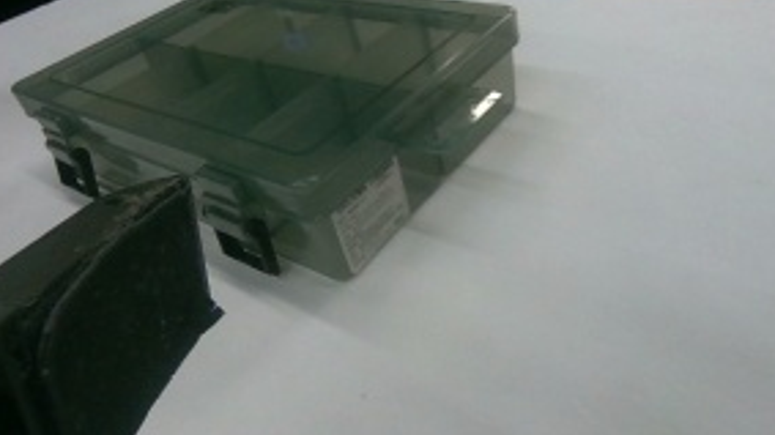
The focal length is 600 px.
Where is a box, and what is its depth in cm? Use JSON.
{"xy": [313, 97], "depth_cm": 23.1}
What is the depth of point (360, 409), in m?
0.167
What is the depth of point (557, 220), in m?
0.217
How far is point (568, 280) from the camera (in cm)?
19.4
